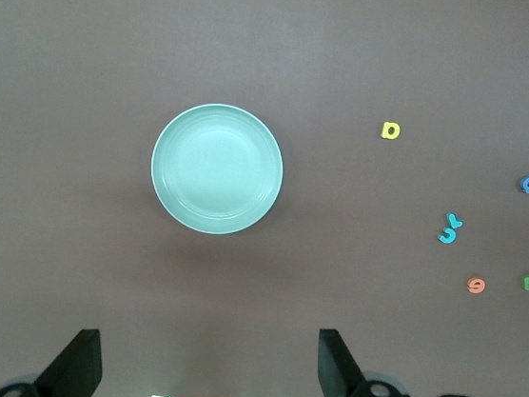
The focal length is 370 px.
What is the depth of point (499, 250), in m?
0.594
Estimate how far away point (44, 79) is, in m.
0.556
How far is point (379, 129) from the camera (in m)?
0.557
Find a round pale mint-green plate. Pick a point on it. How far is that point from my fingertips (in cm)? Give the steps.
Where the fingertips would meet: at (210, 336), depth ≈ 16.4 cm
Round pale mint-green plate: at (217, 159), depth ≈ 56.8 cm
Forward = object depth - fingertip depth = 56.8 - 16.4 = 40.4 cm
Right of the fingertips ≈ -1.5 cm
Down from the fingertips ≈ -12.1 cm
Distance = sqrt(forward^2 + right^2 + down^2) = sqrt(40.4^2 + (-1.5)^2 + (-12.1)^2) = 42.2 cm
